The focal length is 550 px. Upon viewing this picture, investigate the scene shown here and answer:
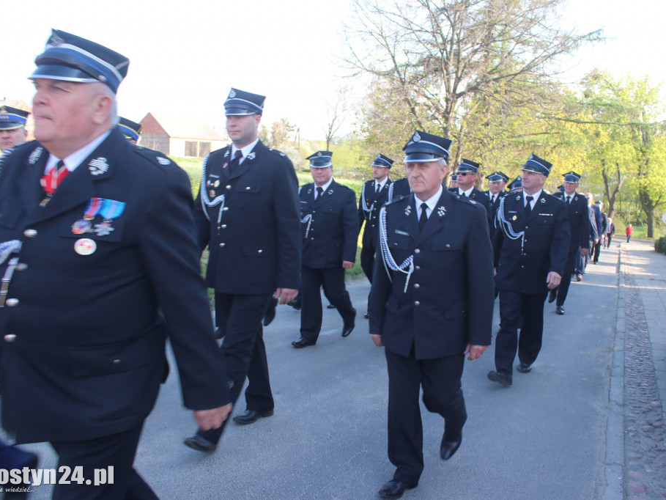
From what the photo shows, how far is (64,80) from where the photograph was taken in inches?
73.3

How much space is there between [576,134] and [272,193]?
17936 millimetres

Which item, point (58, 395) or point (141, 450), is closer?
point (58, 395)

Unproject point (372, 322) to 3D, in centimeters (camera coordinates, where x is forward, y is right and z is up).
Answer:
(354, 25, -46)

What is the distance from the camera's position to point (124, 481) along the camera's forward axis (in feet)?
6.52

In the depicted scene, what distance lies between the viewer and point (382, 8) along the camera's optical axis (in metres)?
15.7

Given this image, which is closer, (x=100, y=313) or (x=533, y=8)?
(x=100, y=313)

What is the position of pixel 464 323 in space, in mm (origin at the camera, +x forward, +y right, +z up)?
(3374, 805, -452)

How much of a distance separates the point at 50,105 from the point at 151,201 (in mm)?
459

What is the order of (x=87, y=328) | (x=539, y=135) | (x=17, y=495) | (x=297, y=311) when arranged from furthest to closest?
(x=539, y=135) > (x=297, y=311) > (x=17, y=495) > (x=87, y=328)

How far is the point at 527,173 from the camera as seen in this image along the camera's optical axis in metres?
5.65

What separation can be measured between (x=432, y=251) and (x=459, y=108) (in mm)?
14789

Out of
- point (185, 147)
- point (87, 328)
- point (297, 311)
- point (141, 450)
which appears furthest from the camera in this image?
point (185, 147)

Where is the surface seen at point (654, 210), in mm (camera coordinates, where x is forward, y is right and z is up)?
(47677, 28167, 3430)

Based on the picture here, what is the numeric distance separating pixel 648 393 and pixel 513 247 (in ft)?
6.36

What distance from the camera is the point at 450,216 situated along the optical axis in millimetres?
3349

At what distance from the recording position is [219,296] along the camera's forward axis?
418cm

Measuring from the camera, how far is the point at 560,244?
543 centimetres

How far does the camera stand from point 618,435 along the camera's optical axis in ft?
14.4

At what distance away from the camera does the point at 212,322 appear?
2.02 metres

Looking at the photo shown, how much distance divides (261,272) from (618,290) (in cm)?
1093

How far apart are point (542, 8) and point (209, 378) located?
16413 millimetres

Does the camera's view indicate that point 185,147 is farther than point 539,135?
Yes
